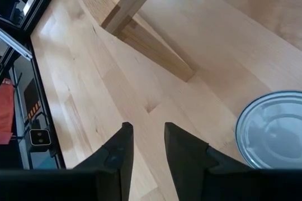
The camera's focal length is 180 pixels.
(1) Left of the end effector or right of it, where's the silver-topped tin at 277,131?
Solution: Pretty sure it's right.
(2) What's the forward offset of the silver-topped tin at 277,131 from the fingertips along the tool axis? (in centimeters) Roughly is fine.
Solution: It's 5 centimeters.
